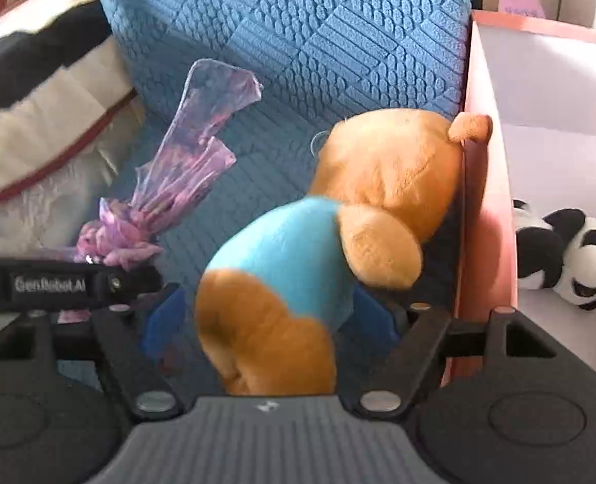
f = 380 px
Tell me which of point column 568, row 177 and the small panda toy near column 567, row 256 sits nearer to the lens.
For point column 568, row 177 versus the small panda toy near column 567, row 256, closer to the camera is the small panda toy near column 567, row 256.

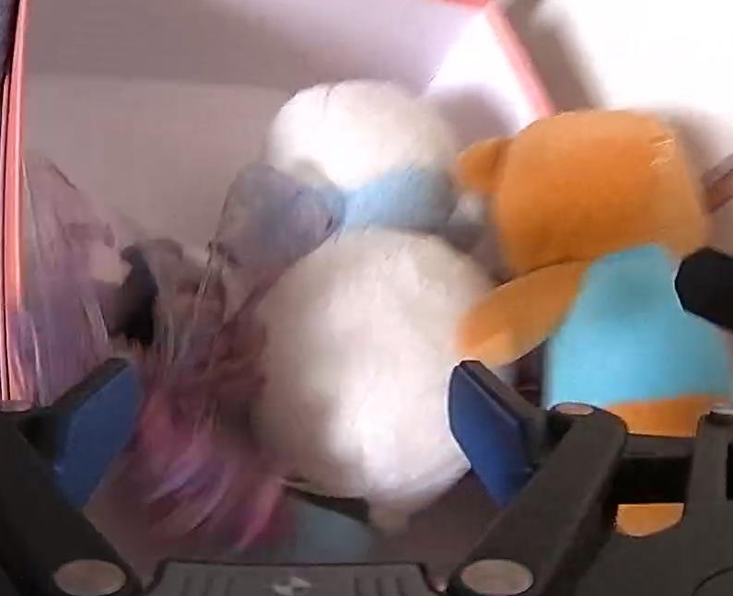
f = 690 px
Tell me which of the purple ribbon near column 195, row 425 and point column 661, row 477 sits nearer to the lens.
For the purple ribbon near column 195, row 425 versus point column 661, row 477, closer to the camera is point column 661, row 477.

